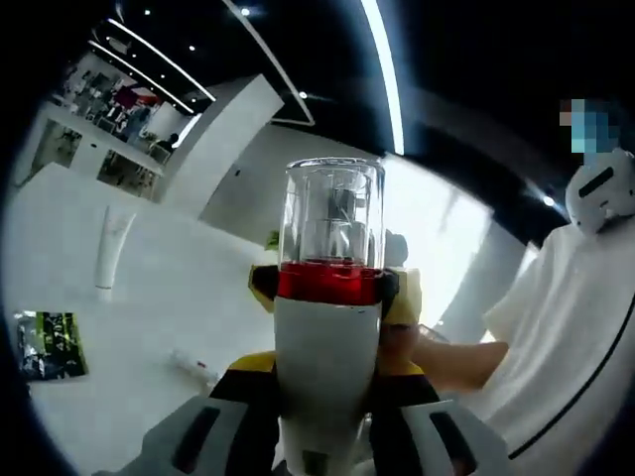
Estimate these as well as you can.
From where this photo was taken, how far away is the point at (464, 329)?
2.01 metres
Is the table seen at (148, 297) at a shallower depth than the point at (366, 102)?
Yep
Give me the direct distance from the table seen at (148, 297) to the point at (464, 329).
2.73 metres
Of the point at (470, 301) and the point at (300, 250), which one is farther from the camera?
The point at (470, 301)
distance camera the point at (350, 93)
2.00 metres
